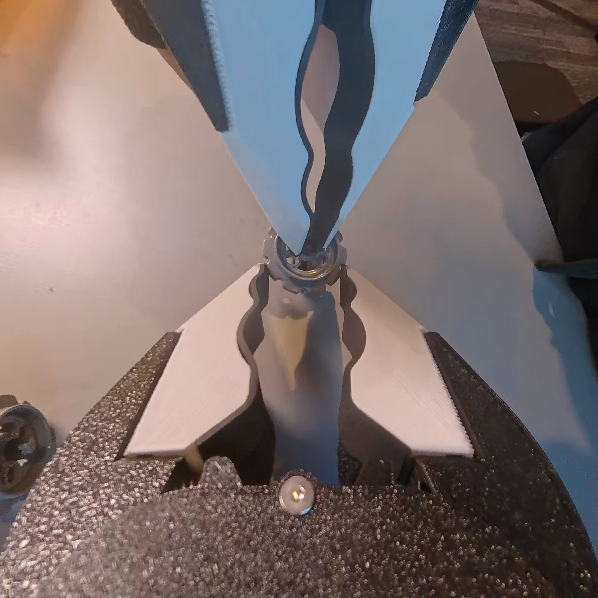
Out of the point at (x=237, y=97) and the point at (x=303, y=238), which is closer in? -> The closer one is the point at (x=237, y=97).
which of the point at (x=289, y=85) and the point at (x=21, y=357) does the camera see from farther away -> The point at (x=21, y=357) sits farther back.
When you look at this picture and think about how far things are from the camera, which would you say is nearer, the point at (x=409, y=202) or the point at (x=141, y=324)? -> The closer one is the point at (x=141, y=324).
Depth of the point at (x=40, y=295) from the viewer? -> Around 14.9 cm.
